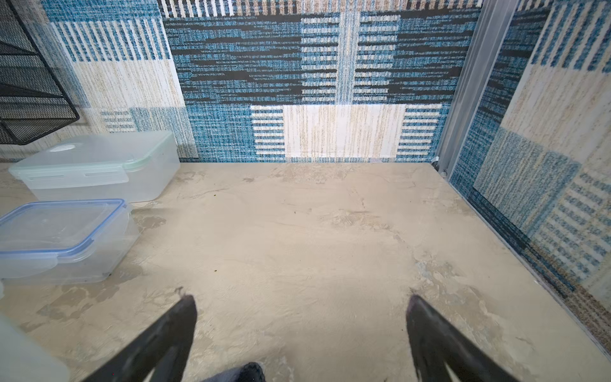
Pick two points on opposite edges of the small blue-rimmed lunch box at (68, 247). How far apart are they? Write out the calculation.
True size: about 10.1 cm
Opposite edges: (67, 201), (70, 283)
Size in pixels = sqrt((70 - 67)^2 + (283 - 201)^2) = 82 px
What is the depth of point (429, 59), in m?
0.408
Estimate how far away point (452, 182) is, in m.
0.477
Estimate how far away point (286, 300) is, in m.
0.228
